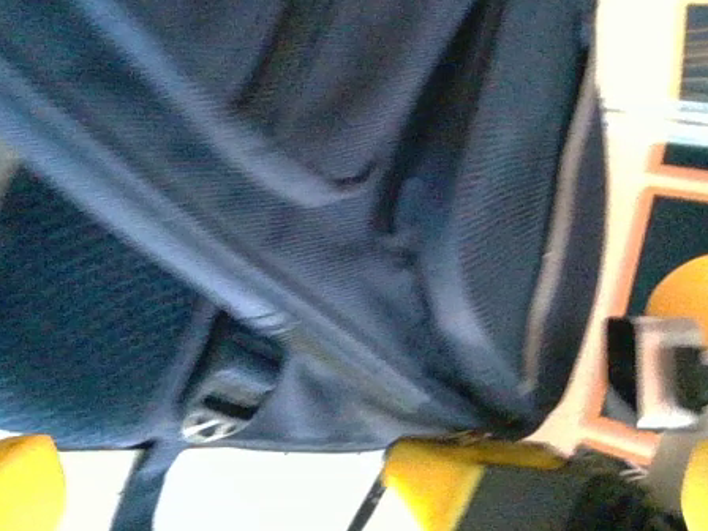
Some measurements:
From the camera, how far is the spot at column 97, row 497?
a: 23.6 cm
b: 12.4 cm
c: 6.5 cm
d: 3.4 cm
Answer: a: 23.6 cm
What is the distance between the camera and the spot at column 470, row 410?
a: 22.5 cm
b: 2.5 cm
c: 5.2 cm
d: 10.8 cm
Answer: a: 22.5 cm
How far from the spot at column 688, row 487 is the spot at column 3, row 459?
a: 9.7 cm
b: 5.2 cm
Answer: a: 9.7 cm
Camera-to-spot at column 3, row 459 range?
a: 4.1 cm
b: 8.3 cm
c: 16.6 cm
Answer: b: 8.3 cm
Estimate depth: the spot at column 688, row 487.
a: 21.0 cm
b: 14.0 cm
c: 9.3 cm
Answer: c: 9.3 cm
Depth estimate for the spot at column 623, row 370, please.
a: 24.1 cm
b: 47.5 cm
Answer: a: 24.1 cm
